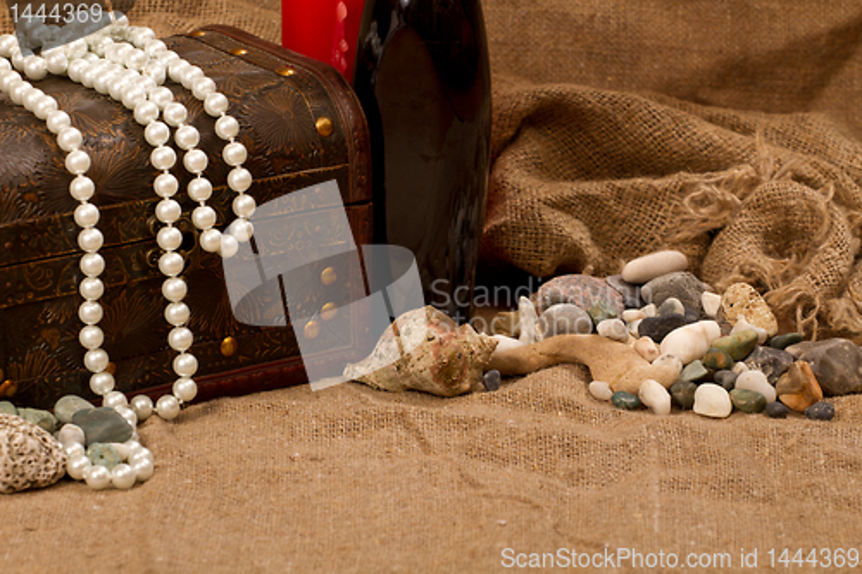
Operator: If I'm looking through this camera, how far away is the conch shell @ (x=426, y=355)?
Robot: That's 93.4 cm.
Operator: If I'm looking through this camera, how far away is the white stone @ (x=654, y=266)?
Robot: That's 106.7 cm.
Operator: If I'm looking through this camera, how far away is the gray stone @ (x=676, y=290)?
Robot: That's 103.8 cm.
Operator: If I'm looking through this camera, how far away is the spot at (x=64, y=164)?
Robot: That's 87.0 cm.
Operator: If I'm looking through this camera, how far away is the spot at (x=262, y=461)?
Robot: That's 86.0 cm.
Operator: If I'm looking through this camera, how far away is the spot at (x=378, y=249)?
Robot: That's 99.5 cm.
